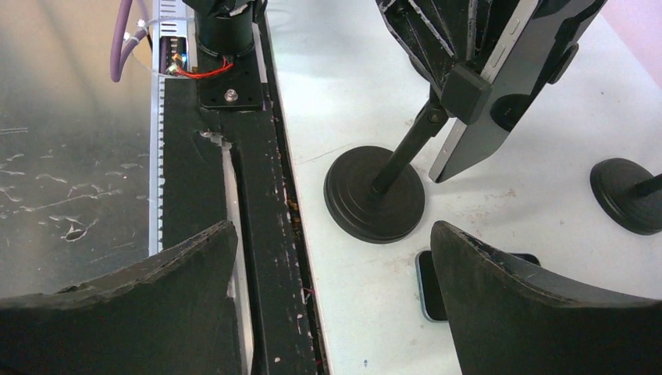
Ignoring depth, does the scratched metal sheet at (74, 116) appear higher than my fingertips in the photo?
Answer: Yep.
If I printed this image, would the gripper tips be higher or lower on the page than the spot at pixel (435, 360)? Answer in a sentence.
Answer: The gripper tips are higher in the image.
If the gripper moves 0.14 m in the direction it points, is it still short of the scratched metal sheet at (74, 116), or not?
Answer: Yep.
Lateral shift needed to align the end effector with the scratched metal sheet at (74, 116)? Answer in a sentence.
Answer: The side-to-side move that centers the gripper on the scratched metal sheet at (74, 116) is 0.258 m to the left.
